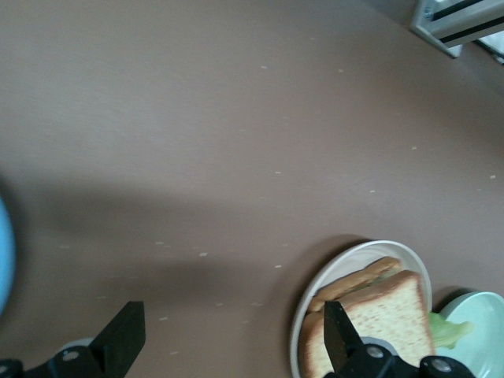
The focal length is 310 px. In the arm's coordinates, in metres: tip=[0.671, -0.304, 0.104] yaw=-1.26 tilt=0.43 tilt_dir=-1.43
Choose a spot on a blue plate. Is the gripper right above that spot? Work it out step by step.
Blue plate: at (8, 250)
Where the gripper would land: (188, 244)
Offset right in the picture ≈ -0.119 m
Offset up in the picture ≈ 0.025 m
Picture right, in the arm's axes = (cos(yaw), sin(yaw)) = (cos(-1.26), sin(-1.26)) = (0.306, -0.952)
Picture up, in the arm's axes = (-sin(yaw), cos(yaw)) = (0.952, 0.306)
Move = offset right · picture right + offset up · picture up = -0.119 · (0.306, -0.952) + 0.025 · (0.952, 0.306) = (-0.013, 0.121) m
Goal = tip + move = (0.671, -0.304) + (-0.013, 0.121) = (0.658, -0.183) m
Length of the move = √((-0.013)² + 0.121²) = 0.122 m
Lined up (within 0.02 m)? 0.122 ≥ 0.02, so no
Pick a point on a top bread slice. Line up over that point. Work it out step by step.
Top bread slice: at (386, 267)
Where the gripper would land: (188, 244)
Offset right in the picture ≈ 0.213 m
Offset up in the picture ≈ -0.052 m
Picture right, in the arm's axes = (cos(yaw), sin(yaw)) = (cos(-1.26), sin(-1.26)) = (0.306, -0.952)
Picture up, in the arm's axes = (-sin(yaw), cos(yaw)) = (0.952, 0.306)
Move = offset right · picture right + offset up · picture up = 0.213 · (0.306, -0.952) + (-0.052) · (0.952, 0.306) = (0.016, -0.219) m
Goal = tip + move = (0.671, -0.304) + (0.016, -0.219) = (0.687, -0.523) m
Length of the move = √(0.016² + (-0.219)²) = 0.220 m
Already lined up (within 0.02 m)? 0.220 ≥ 0.02, so no
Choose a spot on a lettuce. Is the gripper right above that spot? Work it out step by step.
Lettuce: at (446, 332)
Where the gripper would land: (188, 244)
Offset right in the picture ≈ 0.282 m
Offset up in the picture ≈ -0.133 m
Picture right, in the arm's axes = (cos(yaw), sin(yaw)) = (cos(-1.26), sin(-1.26)) = (0.306, -0.952)
Picture up, in the arm's axes = (-sin(yaw), cos(yaw)) = (0.952, 0.306)
Move = offset right · picture right + offset up · picture up = 0.282 · (0.306, -0.952) + (-0.133) · (0.952, 0.306) = (-0.040, -0.309) m
Goal = tip + move = (0.671, -0.304) + (-0.040, -0.309) = (0.631, -0.613) m
Length of the move = √((-0.040)² + (-0.309)²) = 0.312 m
Lined up (within 0.02 m)? 0.312 ≥ 0.02, so no
